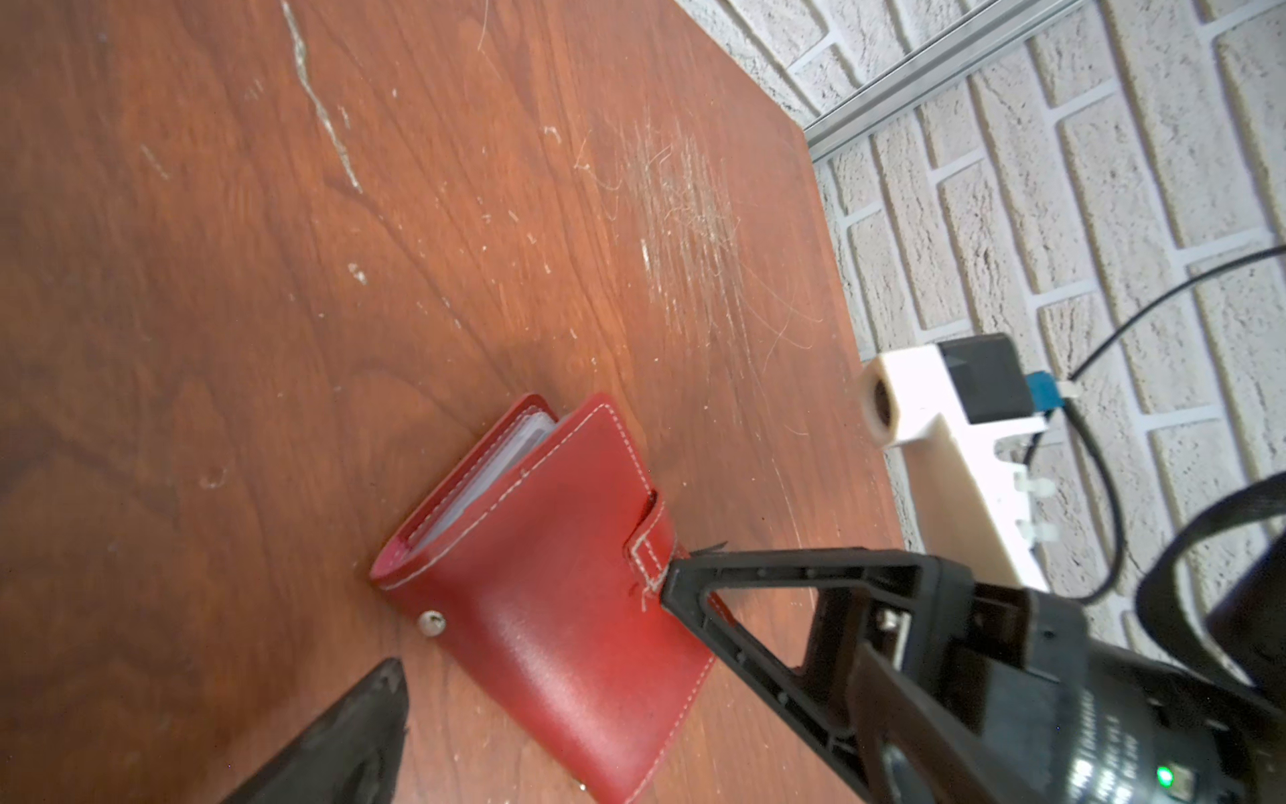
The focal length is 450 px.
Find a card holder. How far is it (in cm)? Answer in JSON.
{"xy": [524, 565], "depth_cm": 12.2}
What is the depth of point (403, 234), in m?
0.14
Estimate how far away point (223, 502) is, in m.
0.10
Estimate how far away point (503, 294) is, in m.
0.17
